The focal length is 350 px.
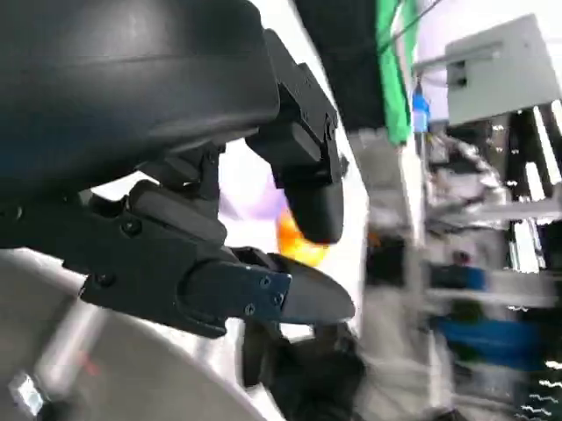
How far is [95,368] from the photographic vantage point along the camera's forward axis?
21.8 centimetres

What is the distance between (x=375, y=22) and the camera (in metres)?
0.82

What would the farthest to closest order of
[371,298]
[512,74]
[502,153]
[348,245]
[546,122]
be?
[502,153]
[546,122]
[371,298]
[512,74]
[348,245]

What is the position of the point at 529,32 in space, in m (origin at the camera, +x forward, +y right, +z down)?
(1.340, 0.958, -0.710)

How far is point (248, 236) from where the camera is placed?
385mm

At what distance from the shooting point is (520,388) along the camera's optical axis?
386.7cm

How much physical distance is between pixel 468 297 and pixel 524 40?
3599 mm

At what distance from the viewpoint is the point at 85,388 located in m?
0.21

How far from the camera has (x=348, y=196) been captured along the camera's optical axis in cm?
75.5

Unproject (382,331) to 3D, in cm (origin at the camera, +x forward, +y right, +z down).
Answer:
(291.2, 81.6, 101.2)

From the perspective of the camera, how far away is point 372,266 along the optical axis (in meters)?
2.63

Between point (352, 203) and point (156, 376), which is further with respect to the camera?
point (352, 203)

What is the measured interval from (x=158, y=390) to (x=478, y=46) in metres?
1.66

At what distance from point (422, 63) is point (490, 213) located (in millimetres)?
1188

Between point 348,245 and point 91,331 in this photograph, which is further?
point 348,245

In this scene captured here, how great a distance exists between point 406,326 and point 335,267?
2579mm

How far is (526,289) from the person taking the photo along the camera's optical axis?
12.969ft

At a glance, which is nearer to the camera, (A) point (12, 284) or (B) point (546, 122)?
(A) point (12, 284)

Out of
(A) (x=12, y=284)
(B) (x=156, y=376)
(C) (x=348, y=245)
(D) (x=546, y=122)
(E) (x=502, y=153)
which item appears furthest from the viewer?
(E) (x=502, y=153)

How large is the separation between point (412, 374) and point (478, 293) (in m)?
1.92

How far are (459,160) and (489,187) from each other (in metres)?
0.35

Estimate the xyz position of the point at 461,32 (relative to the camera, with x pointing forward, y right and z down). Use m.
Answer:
(1.914, 0.983, -1.013)

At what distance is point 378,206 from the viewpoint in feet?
8.42
